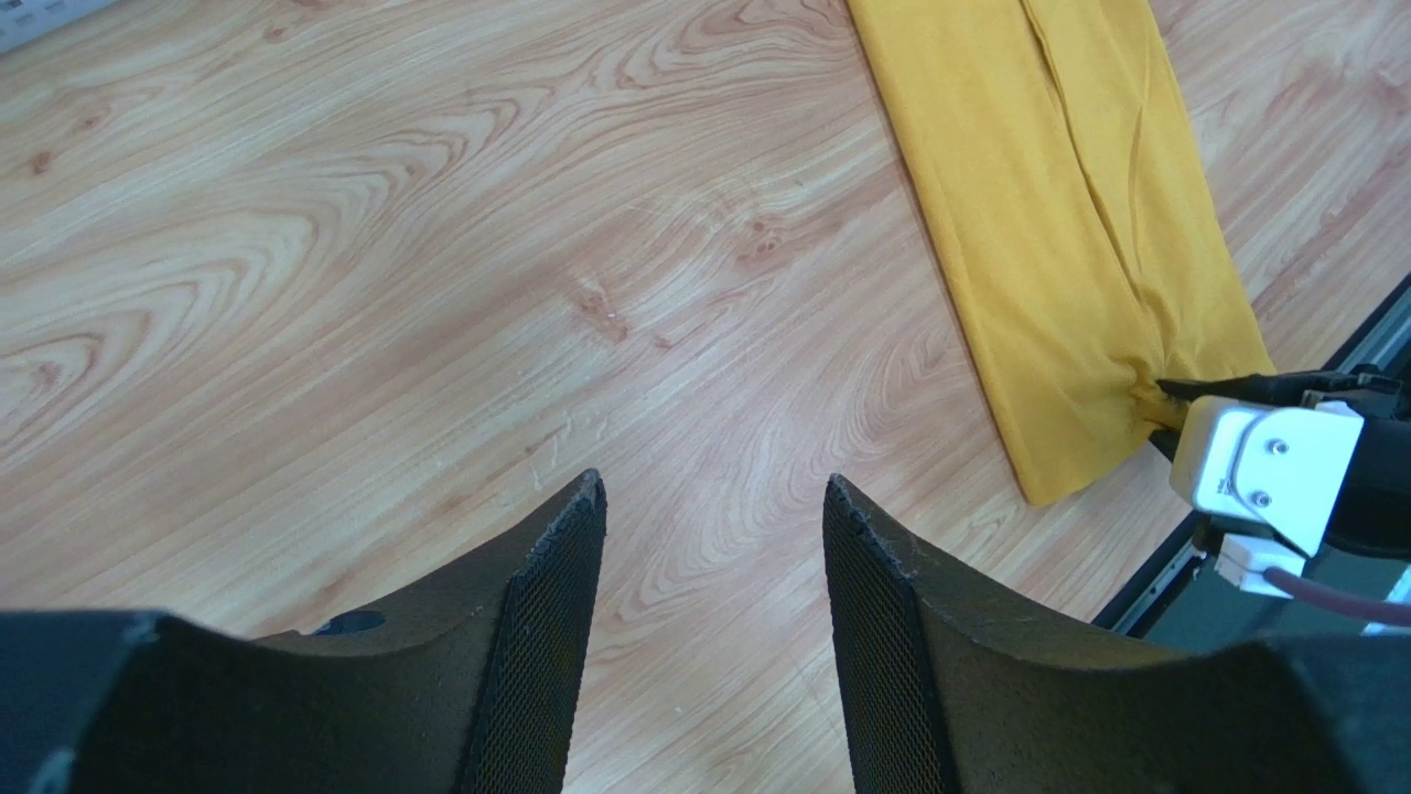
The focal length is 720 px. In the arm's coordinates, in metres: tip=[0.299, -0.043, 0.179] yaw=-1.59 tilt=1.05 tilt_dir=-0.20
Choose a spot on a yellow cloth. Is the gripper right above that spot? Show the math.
Yellow cloth: pixel (1031, 95)
Where the gripper would land: (595, 503)
Offset right in the image ≈ 0.245 m
Offset up in the image ≈ 0.240 m
Image right, in the arm's axes = (cos(yaw), sin(yaw)) = (cos(-1.59), sin(-1.59)) = (-0.019, -1.000)
Image up, in the arm's axes = (-sin(yaw), cos(yaw)) = (1.000, -0.019)
Move = offset right × image right + offset up × image up = 0.245 × (-0.019, -1.000) + 0.240 × (1.000, -0.019) = (0.235, -0.250) m
New position = tip + move = (0.299, -0.043) + (0.235, -0.250) = (0.534, -0.293) m
Length of the move = √(0.235² + (-0.250)²) = 0.343 m
Lined up (within 0.02 m)? 0.343 ≥ 0.02, so no
